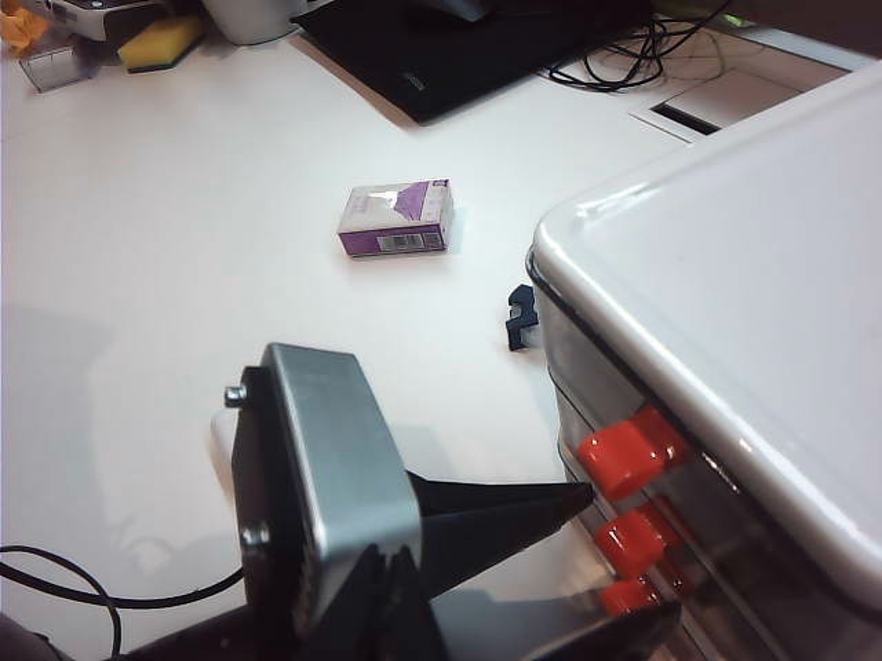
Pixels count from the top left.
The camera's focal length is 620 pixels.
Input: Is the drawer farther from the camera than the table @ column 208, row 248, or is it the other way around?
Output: table
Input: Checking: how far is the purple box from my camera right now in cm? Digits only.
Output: 43.6
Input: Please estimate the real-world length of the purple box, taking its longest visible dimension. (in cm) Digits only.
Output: 8.1
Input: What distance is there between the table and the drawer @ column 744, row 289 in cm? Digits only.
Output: 44.9
